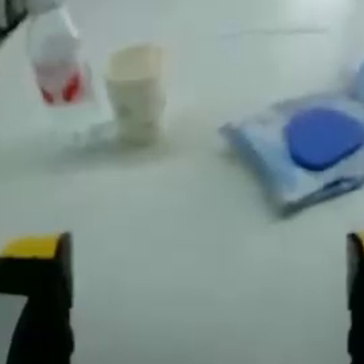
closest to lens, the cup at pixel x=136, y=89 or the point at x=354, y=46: The cup at pixel x=136, y=89.
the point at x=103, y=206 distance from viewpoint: 9.8 inches.
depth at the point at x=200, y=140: 11.7 inches.
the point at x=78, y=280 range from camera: 8.1 inches.
